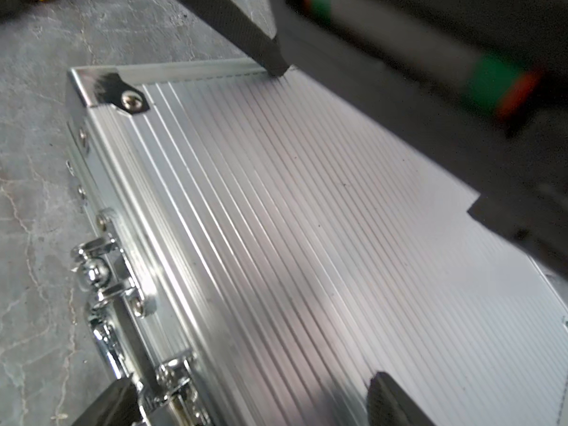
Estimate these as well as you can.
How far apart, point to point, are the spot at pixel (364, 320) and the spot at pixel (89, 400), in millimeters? 105 mm.
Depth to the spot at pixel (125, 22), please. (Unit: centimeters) 20 cm.
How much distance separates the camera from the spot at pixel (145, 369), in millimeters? 95 mm.
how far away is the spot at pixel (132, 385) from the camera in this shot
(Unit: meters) 0.09 m.
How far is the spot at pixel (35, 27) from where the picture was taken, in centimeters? 16 cm.
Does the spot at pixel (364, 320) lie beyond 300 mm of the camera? No.
